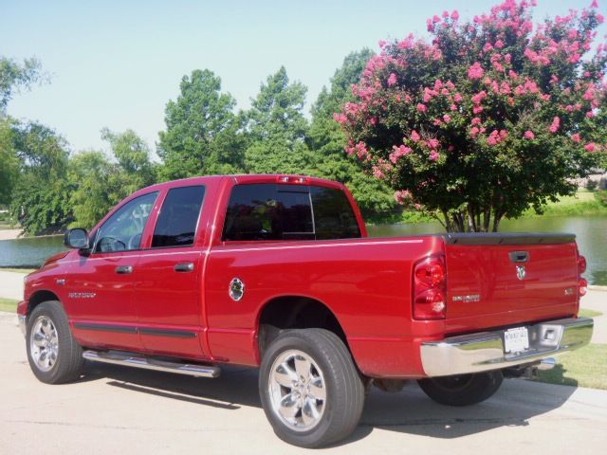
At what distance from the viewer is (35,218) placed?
78.3 meters

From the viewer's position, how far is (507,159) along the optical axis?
13594mm

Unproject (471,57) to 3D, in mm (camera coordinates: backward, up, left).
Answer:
(-15023, 3608, -3568)

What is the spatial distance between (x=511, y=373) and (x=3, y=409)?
422cm

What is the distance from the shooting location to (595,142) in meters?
14.6

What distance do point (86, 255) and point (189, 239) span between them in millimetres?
1582

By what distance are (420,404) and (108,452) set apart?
2677 millimetres

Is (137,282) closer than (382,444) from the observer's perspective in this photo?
No

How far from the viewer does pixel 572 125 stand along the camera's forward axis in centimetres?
1456

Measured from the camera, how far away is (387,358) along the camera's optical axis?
446 cm

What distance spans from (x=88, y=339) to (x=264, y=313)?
237 centimetres

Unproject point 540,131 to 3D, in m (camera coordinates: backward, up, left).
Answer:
(-13.48, 1.83, -4.50)

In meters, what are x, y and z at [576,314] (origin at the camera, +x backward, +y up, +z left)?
(-5.44, -0.67, -2.09)

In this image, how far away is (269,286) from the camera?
508 cm

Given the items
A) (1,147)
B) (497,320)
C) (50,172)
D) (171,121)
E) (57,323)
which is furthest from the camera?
(171,121)

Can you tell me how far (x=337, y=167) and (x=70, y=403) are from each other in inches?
1882

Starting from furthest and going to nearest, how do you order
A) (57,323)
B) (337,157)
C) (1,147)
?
(337,157) → (1,147) → (57,323)

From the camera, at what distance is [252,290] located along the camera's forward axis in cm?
521

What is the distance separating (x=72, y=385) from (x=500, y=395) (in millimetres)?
4153

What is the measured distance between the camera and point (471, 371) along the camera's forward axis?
4352 mm

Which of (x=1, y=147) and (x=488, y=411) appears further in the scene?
(x=1, y=147)

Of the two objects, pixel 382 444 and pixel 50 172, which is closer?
pixel 382 444

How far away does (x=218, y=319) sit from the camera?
18.0ft
